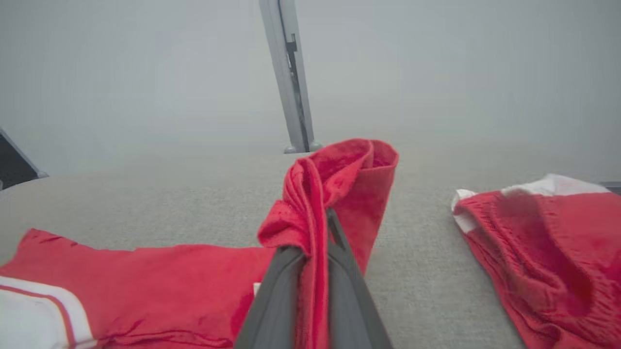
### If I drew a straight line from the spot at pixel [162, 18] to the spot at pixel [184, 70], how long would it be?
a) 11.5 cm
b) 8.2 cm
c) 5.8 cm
a) 11.5 cm

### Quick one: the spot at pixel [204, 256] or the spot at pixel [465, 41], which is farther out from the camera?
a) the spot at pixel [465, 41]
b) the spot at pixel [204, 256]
a) the spot at pixel [465, 41]

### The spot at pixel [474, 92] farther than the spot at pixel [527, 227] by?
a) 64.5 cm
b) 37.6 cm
b) 37.6 cm

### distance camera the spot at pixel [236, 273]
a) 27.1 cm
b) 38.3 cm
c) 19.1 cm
c) 19.1 cm

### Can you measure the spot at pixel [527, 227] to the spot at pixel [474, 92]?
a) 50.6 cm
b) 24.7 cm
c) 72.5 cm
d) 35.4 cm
a) 50.6 cm

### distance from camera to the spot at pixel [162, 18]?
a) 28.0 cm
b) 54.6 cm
b) 54.6 cm

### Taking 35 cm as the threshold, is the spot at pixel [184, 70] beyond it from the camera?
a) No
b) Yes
b) Yes

